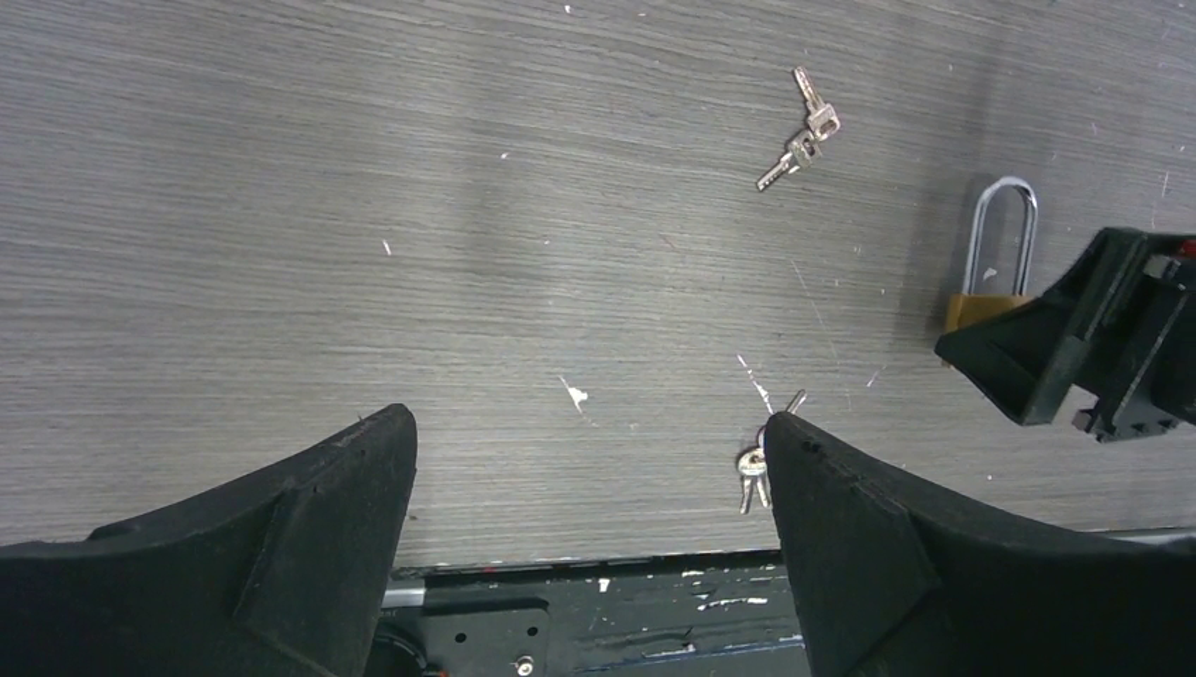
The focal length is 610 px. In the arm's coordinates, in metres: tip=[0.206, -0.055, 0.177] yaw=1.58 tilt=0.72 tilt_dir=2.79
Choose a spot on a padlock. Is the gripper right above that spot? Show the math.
Padlock: pixel (973, 306)
Where the gripper would land: (492, 312)
Error right in the image ≈ 0.282 m
Error up in the image ≈ -0.004 m
Image right, in the arm's axes = (cos(yaw), sin(yaw)) = (cos(1.58), sin(1.58)) = (-0.009, 1.000)
Image up, in the arm's axes = (-sin(yaw), cos(yaw)) = (-1.000, -0.009)
Move = error right × image right + error up × image up = 0.282 × (-0.009, 1.000) + (-0.004) × (-1.000, -0.009) = (0.001, 0.282) m
New position = tip + move = (0.206, -0.055) + (0.001, 0.282) = (0.207, 0.227) m
Distance to move = √(0.001² + 0.282²) = 0.282 m
Lined up (within 0.02 m)? 0.282 ≥ 0.02, so no
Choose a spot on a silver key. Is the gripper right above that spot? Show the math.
Silver key: pixel (745, 461)
Where the gripper would land: (492, 312)
Error right in the image ≈ 0.149 m
Error up in the image ≈ -0.097 m
Image right, in the arm's axes = (cos(yaw), sin(yaw)) = (cos(1.58), sin(1.58)) = (-0.009, 1.000)
Image up, in the arm's axes = (-sin(yaw), cos(yaw)) = (-1.000, -0.009)
Move = error right × image right + error up × image up = 0.149 × (-0.009, 1.000) + (-0.097) × (-1.000, -0.009) = (0.096, 0.150) m
New position = tip + move = (0.206, -0.055) + (0.096, 0.150) = (0.302, 0.095) m
Distance to move = √(0.096² + 0.150²) = 0.178 m
Lined up (within 0.02 m)? 0.178 ≥ 0.02, so no
